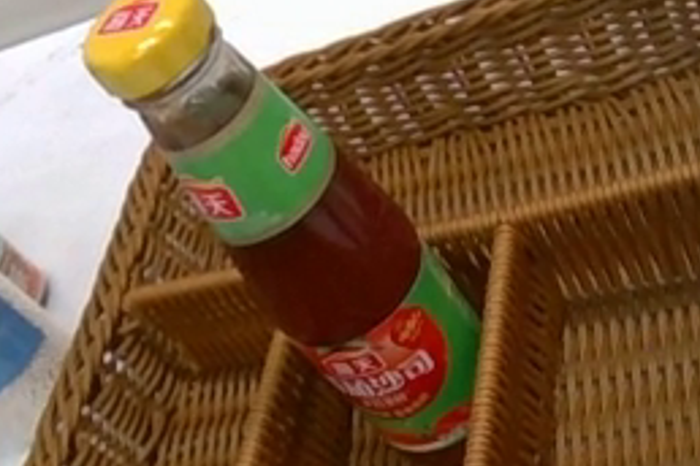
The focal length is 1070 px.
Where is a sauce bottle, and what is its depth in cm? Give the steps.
Position in the image: (335, 264)
Opposite edges: (242, 269), (355, 163)
Size in pixels = sqrt((355 - 242)^2 + (269 - 163)^2) = 155 px
Actual size: about 4.4 cm
Distance from the camera = focal length * actual size / size in pixels = 1070 * 4.4 / 155 = 30.4 cm
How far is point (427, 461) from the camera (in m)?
0.376
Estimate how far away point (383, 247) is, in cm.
31.0
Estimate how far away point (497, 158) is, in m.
0.461
